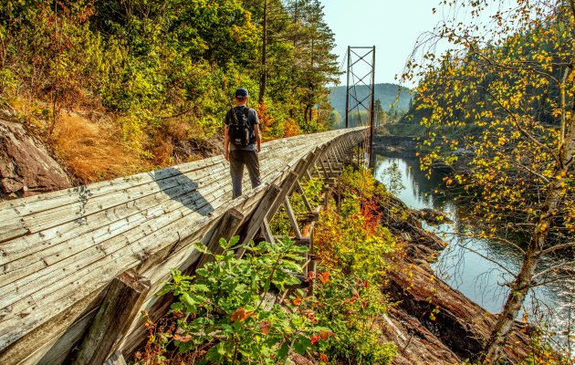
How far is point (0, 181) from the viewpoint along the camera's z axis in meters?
3.26

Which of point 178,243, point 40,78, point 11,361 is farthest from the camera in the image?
point 40,78

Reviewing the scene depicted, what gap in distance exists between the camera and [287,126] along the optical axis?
22469mm

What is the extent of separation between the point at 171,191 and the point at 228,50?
55.7 ft

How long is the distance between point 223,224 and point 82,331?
93 centimetres

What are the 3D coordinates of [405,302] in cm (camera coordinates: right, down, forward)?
(335, 340, 884)

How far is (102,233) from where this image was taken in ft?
7.28

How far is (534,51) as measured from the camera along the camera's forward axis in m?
4.17

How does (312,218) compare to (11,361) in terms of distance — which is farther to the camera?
(312,218)

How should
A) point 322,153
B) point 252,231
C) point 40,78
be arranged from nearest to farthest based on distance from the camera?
point 252,231 → point 40,78 → point 322,153

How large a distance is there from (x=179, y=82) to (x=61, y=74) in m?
4.74

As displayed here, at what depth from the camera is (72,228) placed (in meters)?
2.06

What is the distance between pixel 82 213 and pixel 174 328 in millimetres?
1055

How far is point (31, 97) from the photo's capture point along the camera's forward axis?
4723 mm

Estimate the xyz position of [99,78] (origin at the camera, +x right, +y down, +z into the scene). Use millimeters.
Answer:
(-3811, -2113, 6316)

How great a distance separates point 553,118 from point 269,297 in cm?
485

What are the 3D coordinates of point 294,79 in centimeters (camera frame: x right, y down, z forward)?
(56, -839, 2552)

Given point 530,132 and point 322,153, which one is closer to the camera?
point 530,132

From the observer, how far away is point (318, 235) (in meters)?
6.43

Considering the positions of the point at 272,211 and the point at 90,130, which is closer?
the point at 272,211

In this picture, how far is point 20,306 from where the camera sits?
130cm

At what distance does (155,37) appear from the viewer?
873 centimetres

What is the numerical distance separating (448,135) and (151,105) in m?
6.71
